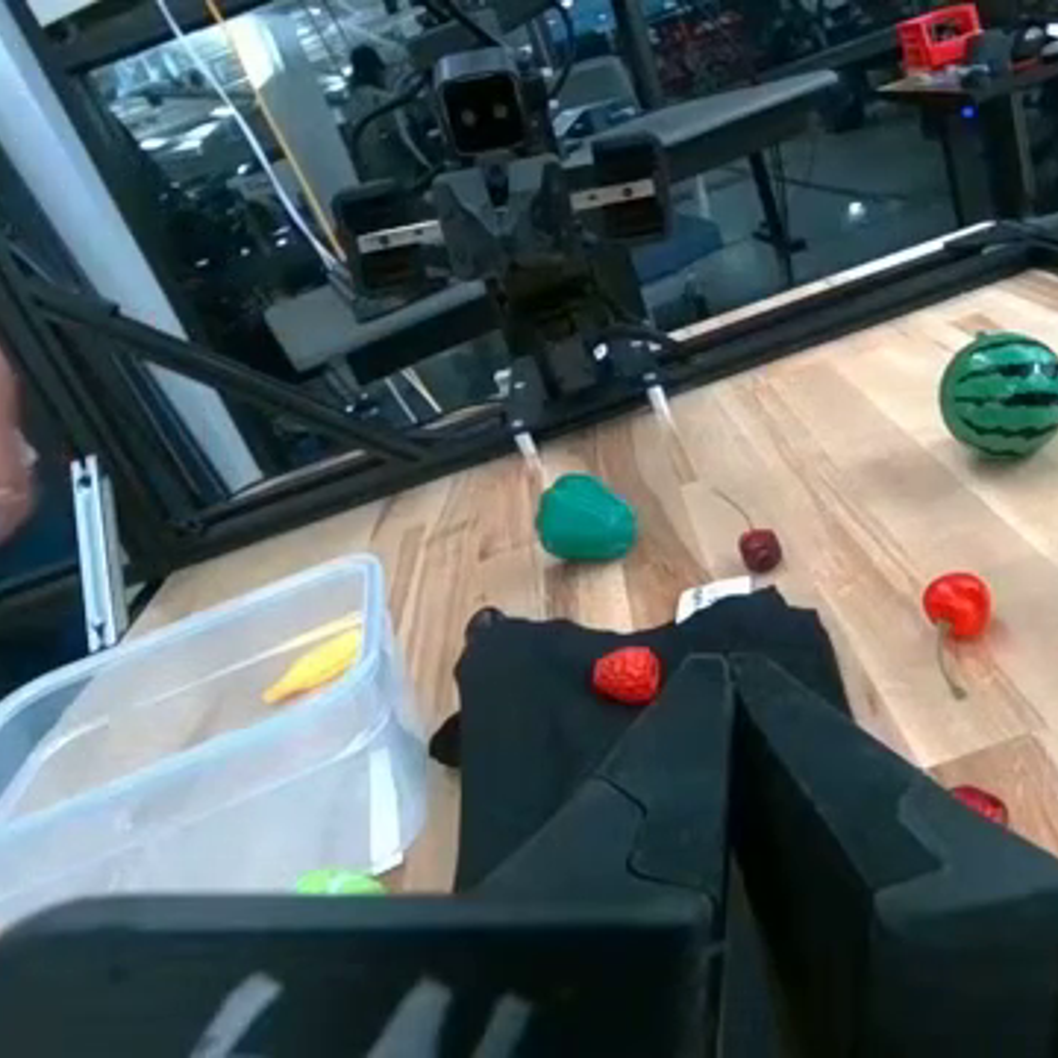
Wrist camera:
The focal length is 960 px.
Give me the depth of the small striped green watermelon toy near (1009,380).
It's roughly 0.46 m from the lens.
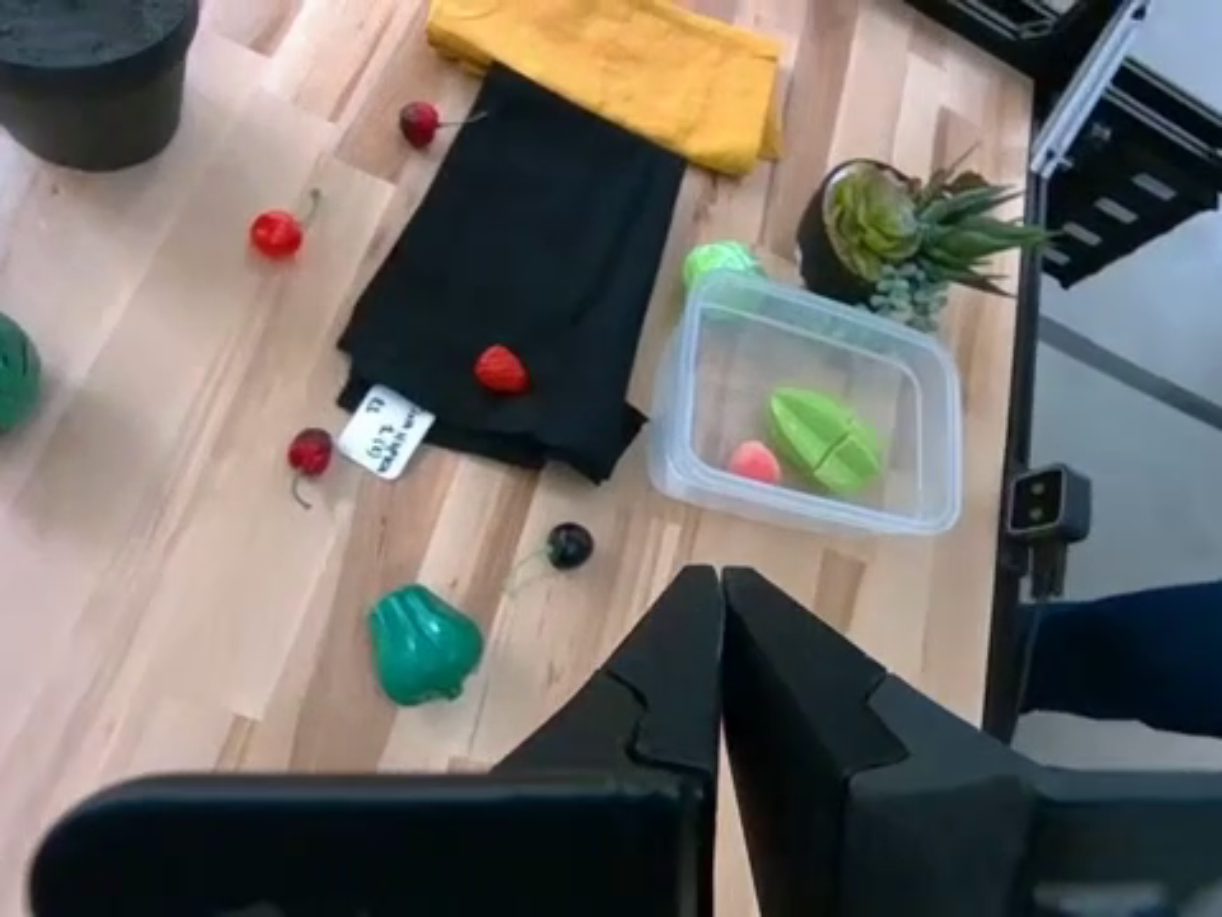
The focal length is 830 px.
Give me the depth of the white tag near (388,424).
It's roughly 0.44 m from the lens.
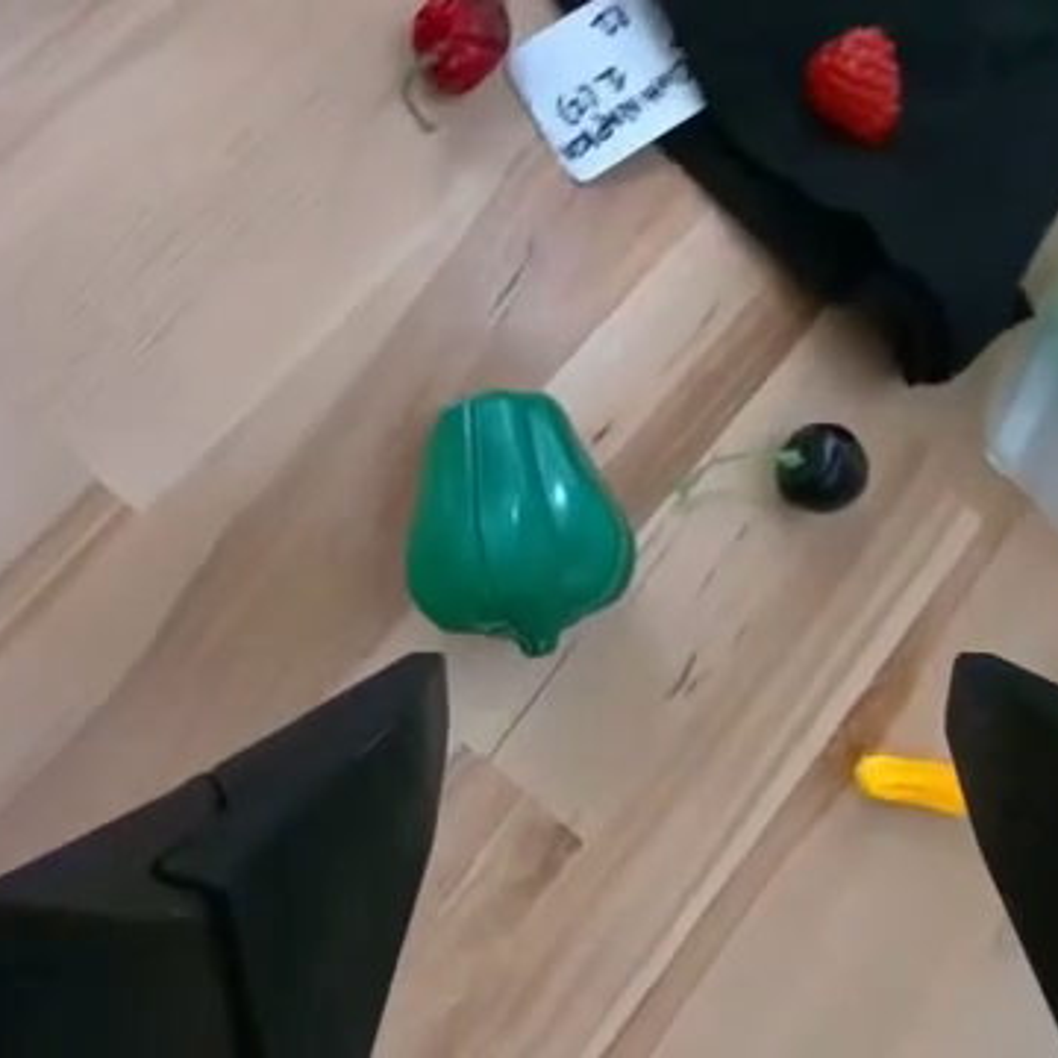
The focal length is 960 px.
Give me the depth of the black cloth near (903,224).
It's roughly 0.26 m from the lens.
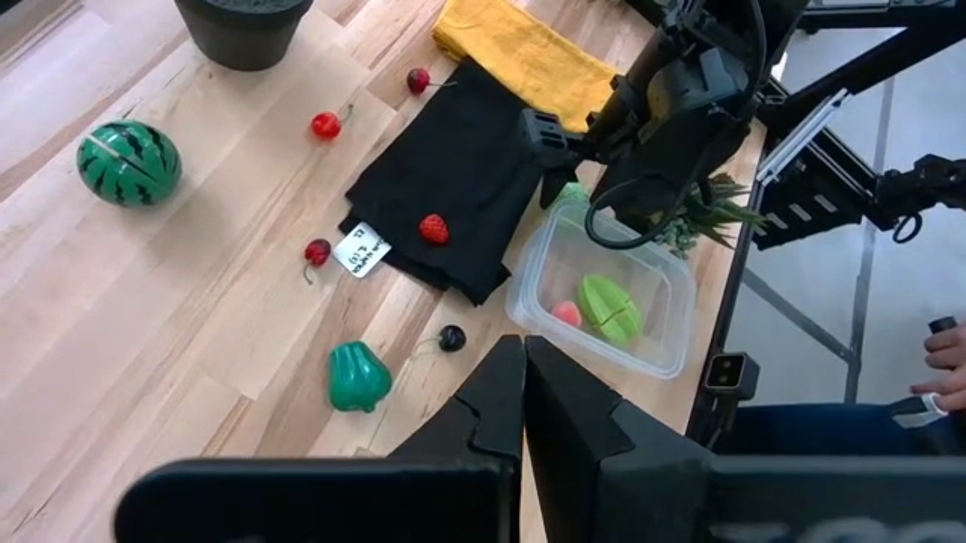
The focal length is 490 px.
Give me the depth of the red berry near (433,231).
It's roughly 0.46 m from the lens.
